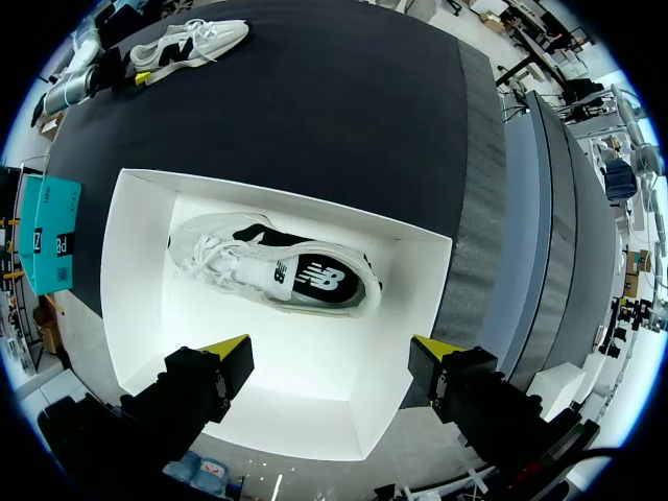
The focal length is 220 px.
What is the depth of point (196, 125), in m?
0.287
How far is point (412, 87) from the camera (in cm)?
31.6
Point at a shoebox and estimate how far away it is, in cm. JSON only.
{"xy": [320, 397], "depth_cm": 33.2}
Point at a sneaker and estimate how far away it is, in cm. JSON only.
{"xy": [235, 253], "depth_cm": 22.6}
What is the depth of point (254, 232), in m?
0.255
